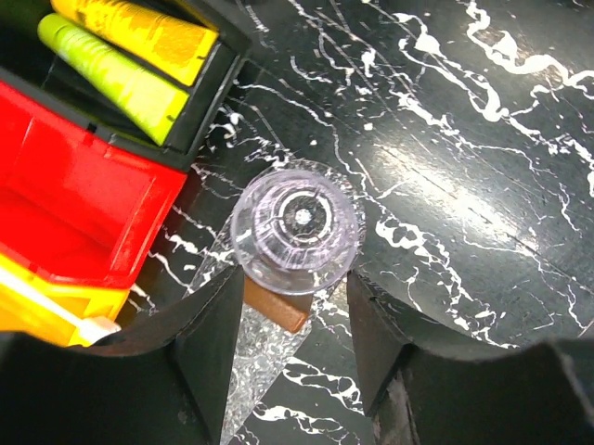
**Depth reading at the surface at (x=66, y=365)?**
It's roughly 4.1 cm from the lens.

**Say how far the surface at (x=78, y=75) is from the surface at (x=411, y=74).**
My estimate is 29.9 cm.

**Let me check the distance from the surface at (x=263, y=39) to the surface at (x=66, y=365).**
Straight line: 32.1 cm.

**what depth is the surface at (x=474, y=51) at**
29.1 cm.

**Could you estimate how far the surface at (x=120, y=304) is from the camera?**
That's 32.5 cm.

